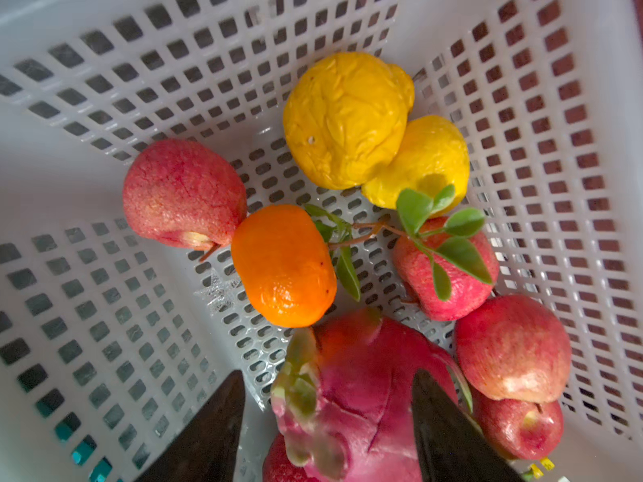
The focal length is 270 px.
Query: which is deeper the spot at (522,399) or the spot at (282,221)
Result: spot at (522,399)
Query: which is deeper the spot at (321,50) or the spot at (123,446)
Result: spot at (321,50)
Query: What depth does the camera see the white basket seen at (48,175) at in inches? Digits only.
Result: 4.6
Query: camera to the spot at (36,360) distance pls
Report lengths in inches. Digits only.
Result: 3.9
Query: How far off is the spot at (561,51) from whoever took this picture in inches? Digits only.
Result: 4.4
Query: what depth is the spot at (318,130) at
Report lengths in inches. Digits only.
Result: 5.3
